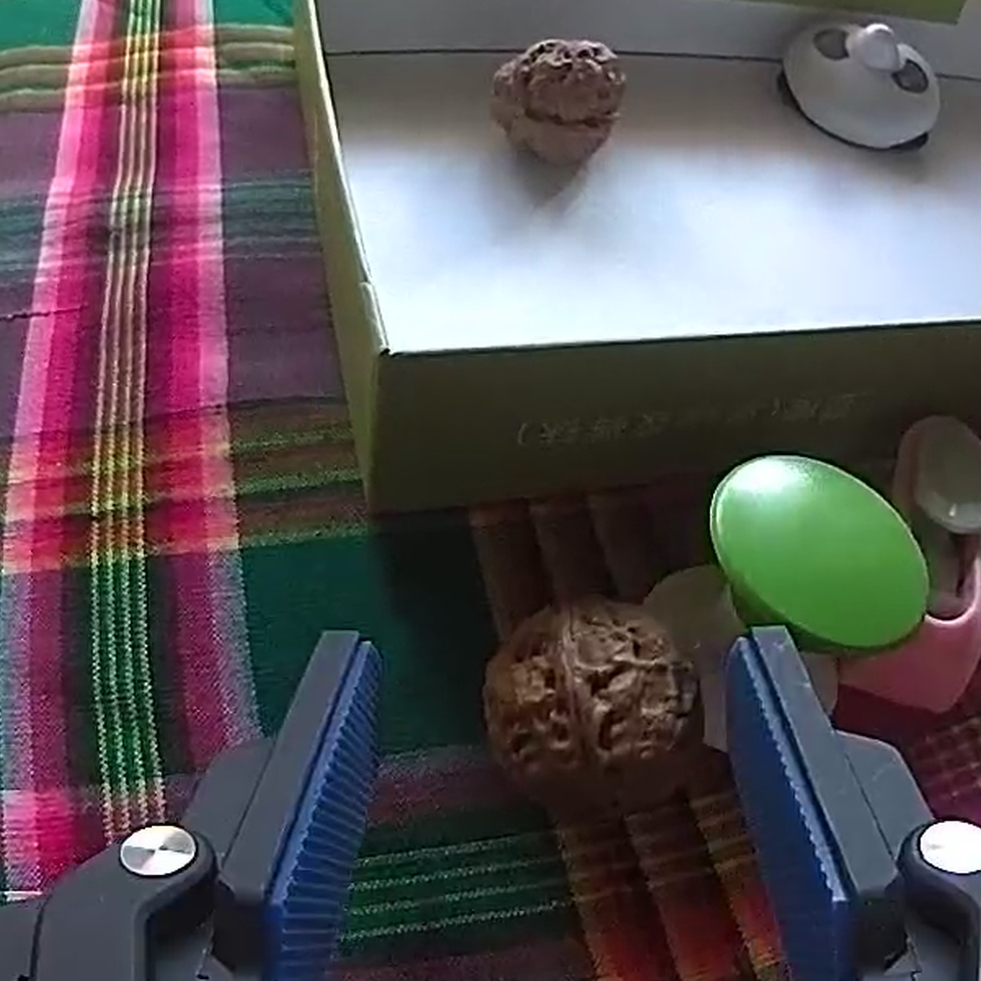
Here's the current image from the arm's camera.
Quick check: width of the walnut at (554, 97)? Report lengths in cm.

The real-world width of the walnut at (554, 97) is close to 2.9 cm.

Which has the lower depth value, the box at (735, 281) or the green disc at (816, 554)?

From the camera's viewpoint, the closer of the box at (735, 281) and the green disc at (816, 554) is the green disc.

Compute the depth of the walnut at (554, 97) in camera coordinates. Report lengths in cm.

The walnut at (554, 97) has a depth from the camera of 20.9 cm.

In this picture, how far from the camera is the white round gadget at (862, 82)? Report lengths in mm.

From the lens, the white round gadget at (862, 82) is about 254 mm away.

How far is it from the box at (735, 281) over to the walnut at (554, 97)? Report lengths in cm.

The distance of the box at (735, 281) from the walnut at (554, 97) is about 5.5 cm.

